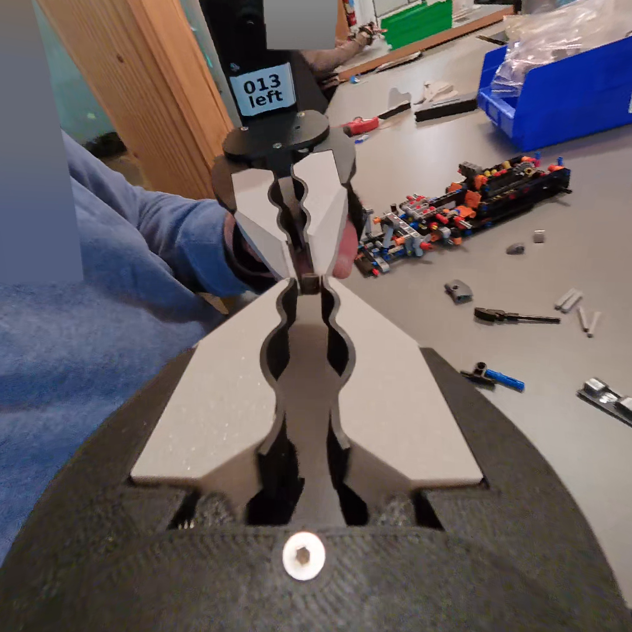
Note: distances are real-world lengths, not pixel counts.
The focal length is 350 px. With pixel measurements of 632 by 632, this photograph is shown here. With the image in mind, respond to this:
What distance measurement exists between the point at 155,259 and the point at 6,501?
212 millimetres

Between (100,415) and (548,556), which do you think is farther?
(100,415)

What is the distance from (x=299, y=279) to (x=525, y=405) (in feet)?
0.575

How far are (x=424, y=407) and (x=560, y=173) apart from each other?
418 millimetres

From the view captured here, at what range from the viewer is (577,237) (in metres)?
0.332

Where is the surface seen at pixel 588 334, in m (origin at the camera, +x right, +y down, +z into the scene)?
(0.191, 0.013, 0.251)

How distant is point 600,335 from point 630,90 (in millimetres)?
382

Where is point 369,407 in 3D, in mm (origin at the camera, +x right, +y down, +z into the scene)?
(12, 20, 78)

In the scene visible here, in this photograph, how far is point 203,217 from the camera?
34.4 centimetres

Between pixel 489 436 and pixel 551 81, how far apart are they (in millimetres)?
529

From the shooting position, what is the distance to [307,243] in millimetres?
166

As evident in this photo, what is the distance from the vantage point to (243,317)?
0.348 ft

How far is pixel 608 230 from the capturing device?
326 mm

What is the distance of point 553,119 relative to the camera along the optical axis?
45.8cm

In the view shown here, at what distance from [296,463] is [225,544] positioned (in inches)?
8.29

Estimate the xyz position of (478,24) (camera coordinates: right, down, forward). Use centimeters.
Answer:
(69.0, -124.5, 150.7)

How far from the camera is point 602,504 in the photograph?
0.591 feet

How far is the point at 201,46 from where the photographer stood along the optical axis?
4110 millimetres

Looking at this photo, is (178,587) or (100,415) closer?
(178,587)

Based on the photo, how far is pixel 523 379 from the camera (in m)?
0.243
